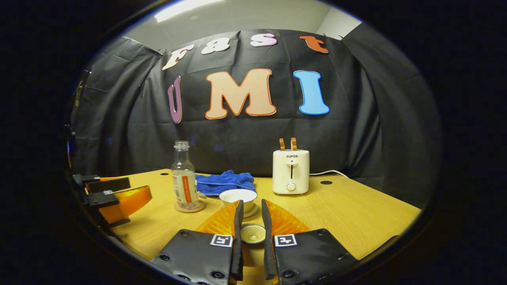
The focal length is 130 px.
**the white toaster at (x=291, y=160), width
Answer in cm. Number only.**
12.3

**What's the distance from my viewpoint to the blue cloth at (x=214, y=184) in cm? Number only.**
42.9

